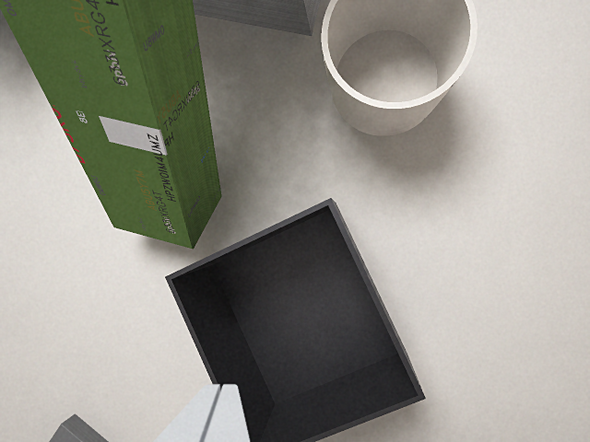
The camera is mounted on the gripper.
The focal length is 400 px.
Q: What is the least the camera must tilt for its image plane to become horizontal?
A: 8°
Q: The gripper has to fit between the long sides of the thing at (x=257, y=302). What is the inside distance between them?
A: 90 millimetres
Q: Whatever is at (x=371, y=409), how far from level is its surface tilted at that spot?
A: 89°
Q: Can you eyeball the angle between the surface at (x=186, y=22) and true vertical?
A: 0°
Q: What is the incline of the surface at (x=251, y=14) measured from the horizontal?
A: 90°
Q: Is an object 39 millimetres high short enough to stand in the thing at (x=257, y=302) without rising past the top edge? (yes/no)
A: Yes
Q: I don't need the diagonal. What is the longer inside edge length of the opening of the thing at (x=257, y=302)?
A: 101 millimetres
